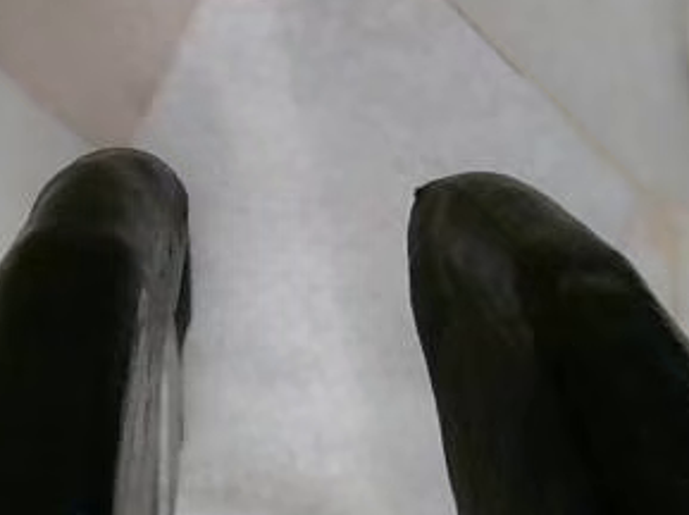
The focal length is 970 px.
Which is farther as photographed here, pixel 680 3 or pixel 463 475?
pixel 680 3

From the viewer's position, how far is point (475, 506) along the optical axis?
83 mm

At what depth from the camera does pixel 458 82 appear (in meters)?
0.642

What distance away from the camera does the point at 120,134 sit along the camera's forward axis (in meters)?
0.612

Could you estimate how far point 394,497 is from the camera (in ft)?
2.246

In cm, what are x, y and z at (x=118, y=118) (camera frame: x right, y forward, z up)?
(-15.0, 61.1, 9.2)

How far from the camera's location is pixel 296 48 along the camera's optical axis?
62.1 centimetres

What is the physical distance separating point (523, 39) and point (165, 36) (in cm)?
23.8

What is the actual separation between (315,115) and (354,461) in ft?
0.777

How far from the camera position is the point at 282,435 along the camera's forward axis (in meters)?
0.667

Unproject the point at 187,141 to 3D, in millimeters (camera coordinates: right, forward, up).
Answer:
(-105, 620, 77)

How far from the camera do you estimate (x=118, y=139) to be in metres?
0.613

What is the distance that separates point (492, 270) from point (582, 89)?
0.603m

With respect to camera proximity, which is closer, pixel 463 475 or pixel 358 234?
pixel 463 475

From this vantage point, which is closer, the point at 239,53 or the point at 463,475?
the point at 463,475

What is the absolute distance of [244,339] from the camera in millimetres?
651

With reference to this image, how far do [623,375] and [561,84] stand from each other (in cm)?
61.2

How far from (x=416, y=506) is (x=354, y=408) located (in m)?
0.081

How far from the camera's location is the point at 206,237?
63.4 cm

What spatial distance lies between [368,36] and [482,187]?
55.1 cm

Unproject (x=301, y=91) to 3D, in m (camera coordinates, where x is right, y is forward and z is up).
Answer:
(-0.030, 0.626, 0.110)
